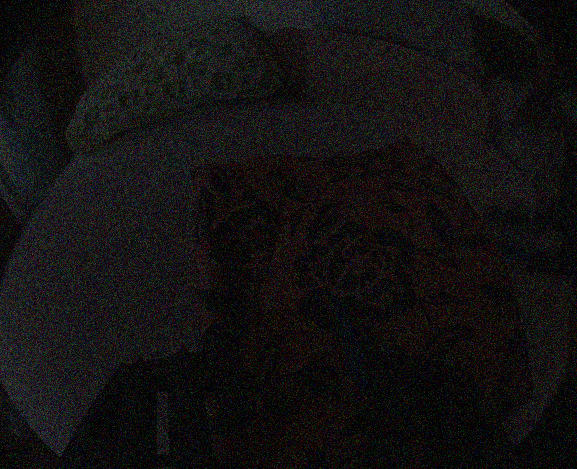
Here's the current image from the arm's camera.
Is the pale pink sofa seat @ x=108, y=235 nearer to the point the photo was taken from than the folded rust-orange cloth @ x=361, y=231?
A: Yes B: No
B
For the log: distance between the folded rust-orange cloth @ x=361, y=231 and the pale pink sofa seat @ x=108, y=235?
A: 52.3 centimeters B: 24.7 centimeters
B
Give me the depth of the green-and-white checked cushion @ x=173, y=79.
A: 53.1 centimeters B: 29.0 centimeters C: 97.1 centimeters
B
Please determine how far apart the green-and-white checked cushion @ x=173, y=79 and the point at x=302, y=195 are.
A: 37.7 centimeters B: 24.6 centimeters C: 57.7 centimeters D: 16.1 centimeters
A
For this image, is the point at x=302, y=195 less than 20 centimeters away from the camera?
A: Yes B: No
A
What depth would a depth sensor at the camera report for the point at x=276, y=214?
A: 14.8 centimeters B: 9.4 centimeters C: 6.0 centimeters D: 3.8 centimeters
A
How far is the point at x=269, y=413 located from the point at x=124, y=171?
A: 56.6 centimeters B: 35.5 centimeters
B
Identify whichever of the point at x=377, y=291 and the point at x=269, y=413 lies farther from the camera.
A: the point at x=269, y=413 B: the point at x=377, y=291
B
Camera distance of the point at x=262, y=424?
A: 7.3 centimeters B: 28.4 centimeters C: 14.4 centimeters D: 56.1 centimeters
A
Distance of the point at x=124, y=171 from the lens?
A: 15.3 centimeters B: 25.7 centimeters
B
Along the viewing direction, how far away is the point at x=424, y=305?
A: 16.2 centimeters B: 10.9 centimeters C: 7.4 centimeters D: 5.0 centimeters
B
